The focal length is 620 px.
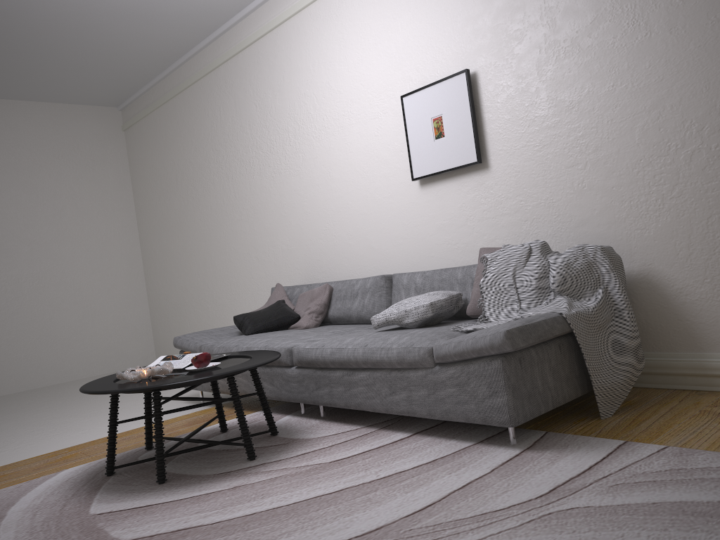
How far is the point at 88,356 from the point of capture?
23.8ft

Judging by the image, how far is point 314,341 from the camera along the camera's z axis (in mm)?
3689

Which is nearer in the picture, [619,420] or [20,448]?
[619,420]

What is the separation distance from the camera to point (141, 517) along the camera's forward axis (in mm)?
2290

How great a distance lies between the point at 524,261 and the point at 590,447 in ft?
3.37

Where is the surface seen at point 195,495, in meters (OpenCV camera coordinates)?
(-0.75, 0.89, 2.46)

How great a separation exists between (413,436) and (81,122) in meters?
6.43

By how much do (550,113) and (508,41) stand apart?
1.69 ft

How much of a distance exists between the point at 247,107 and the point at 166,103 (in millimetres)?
1655

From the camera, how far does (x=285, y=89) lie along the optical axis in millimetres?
5221

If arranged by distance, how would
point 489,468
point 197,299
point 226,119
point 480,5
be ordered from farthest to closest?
point 197,299 → point 226,119 → point 480,5 → point 489,468

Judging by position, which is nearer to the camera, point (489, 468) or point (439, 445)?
point (489, 468)

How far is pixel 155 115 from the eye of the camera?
23.2ft

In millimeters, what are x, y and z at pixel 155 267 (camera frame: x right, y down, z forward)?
(-2775, -38, 7520)

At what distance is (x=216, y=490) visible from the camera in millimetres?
2486

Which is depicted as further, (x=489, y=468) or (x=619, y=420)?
(x=619, y=420)

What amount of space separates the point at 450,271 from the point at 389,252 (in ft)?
2.90

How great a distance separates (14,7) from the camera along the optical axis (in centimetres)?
487

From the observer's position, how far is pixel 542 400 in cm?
259

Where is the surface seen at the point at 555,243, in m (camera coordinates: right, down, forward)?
(0.96, -0.15, 3.52)

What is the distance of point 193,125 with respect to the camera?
6.44 meters

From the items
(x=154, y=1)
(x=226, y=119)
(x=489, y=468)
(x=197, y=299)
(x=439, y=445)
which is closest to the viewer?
(x=489, y=468)

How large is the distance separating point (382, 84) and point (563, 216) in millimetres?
1696
